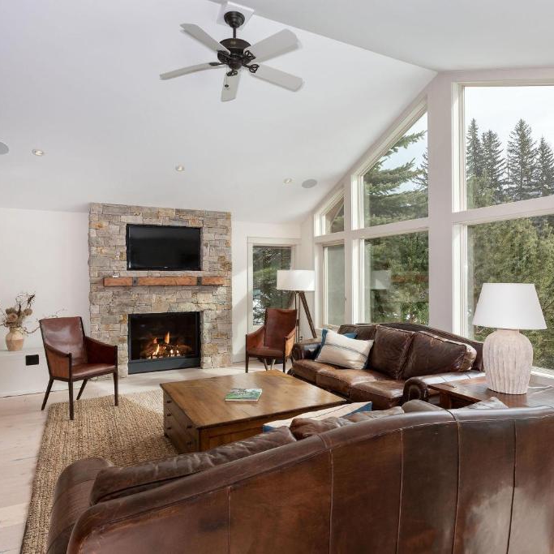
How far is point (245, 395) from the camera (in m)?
3.207
